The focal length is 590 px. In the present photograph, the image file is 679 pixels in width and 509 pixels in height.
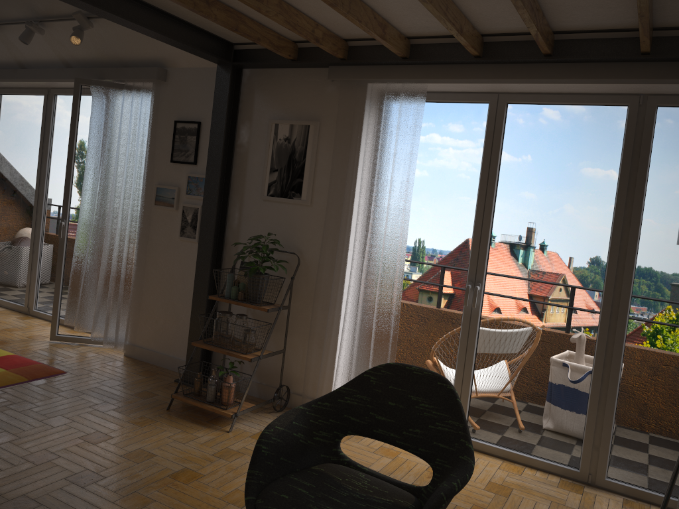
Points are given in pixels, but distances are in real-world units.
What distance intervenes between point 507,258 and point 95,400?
2791 millimetres

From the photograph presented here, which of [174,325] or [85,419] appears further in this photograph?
[174,325]

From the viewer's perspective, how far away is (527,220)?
11.8 feet

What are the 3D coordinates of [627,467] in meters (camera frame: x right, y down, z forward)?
(1.62, 1.34, 3.31)

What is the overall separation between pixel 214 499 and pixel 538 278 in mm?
2188

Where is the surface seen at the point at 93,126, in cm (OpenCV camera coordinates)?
(-205, -86, 491)

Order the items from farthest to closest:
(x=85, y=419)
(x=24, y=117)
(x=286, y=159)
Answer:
(x=24, y=117), (x=286, y=159), (x=85, y=419)

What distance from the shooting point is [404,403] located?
228cm

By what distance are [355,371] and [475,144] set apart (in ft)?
5.36

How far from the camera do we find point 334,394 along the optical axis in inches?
94.1

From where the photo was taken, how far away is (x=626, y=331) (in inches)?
131

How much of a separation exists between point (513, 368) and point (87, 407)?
266cm

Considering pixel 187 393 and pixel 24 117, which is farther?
pixel 24 117

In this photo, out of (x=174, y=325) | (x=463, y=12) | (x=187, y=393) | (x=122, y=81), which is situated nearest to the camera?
(x=463, y=12)

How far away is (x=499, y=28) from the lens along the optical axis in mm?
3212

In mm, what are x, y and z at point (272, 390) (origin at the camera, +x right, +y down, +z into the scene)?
(-476, 1136, 4157)

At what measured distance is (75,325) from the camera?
16.0ft

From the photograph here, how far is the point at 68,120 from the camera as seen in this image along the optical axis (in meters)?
5.65

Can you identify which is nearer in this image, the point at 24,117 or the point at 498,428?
the point at 498,428

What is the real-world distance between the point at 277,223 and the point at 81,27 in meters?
2.26

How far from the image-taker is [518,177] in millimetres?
3620

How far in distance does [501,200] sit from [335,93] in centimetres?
131

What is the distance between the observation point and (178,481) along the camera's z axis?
9.47 feet
